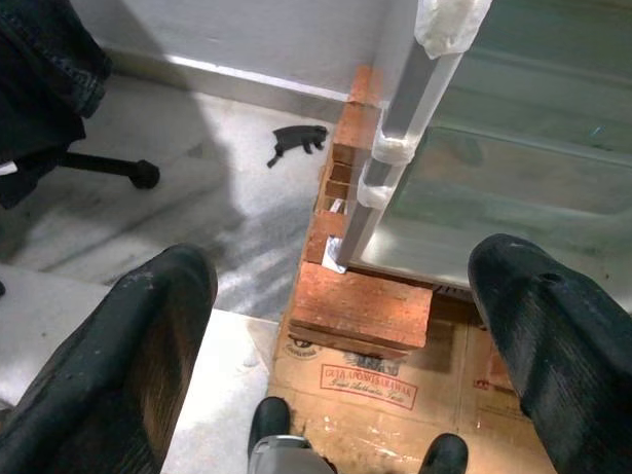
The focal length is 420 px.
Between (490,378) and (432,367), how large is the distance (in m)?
0.105

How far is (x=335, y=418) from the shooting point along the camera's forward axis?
28.56 inches

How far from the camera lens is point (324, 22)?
756 mm

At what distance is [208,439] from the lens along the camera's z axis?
2.302 feet

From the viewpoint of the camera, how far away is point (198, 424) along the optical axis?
27.97 inches

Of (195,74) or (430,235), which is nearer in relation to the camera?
(430,235)

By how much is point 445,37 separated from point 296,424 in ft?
2.163

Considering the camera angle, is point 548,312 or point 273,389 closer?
point 548,312

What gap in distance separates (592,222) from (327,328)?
39.1 cm

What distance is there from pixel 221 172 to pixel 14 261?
1.427 ft

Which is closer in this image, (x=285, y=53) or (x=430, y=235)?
(x=430, y=235)

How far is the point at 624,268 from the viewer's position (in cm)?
58.1

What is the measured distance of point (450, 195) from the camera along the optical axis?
0.553 meters

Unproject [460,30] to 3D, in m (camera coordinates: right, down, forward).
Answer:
(0.080, -0.114, 0.230)

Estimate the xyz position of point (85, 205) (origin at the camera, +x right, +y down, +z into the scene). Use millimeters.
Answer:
(-477, -65, 870)

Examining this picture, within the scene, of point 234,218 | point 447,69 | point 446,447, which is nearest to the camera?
point 447,69

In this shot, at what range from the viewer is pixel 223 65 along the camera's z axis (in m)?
0.898

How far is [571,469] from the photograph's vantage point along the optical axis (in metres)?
0.066

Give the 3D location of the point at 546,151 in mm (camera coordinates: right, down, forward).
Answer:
(240, -89, 433)

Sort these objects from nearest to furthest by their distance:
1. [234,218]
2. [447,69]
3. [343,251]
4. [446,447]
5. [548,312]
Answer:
1. [548,312]
2. [447,69]
3. [343,251]
4. [446,447]
5. [234,218]

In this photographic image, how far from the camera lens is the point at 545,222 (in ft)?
1.869

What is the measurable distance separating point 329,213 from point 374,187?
0.288 metres

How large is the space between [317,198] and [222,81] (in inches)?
13.26
